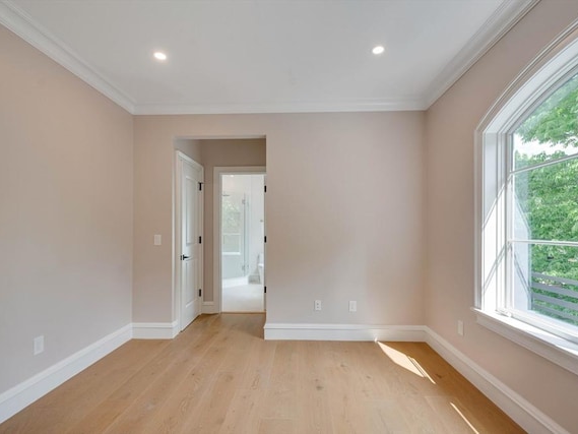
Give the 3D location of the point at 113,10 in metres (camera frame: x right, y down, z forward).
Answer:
(-1.14, -1.34, 1.69)

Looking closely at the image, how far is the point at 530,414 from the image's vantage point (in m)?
1.53

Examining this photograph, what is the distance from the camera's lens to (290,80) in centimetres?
247

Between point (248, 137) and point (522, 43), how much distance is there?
2.43 m

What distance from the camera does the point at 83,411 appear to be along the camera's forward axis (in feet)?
5.86

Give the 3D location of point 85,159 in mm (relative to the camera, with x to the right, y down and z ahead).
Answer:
(-1836, -525, 2359)

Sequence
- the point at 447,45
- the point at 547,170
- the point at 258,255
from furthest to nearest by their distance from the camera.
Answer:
the point at 258,255 > the point at 447,45 > the point at 547,170

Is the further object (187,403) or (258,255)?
(258,255)

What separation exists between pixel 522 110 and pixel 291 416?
2603mm

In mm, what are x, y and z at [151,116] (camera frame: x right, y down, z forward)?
(-1581, -1163, 3003)

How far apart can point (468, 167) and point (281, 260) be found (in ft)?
6.49

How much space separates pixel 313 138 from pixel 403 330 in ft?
7.75

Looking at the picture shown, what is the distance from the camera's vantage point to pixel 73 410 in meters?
1.80

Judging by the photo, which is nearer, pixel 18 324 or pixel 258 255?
pixel 18 324

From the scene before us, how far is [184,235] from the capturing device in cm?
323

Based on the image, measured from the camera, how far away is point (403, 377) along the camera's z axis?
2.16 metres

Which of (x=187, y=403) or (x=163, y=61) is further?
(x=163, y=61)

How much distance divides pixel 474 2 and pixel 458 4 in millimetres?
94

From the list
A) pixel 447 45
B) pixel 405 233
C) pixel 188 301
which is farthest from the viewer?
pixel 188 301

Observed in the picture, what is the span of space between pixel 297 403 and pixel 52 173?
8.36 ft

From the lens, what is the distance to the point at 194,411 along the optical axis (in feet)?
5.84

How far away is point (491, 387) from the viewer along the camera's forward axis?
1838 millimetres

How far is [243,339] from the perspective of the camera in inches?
114
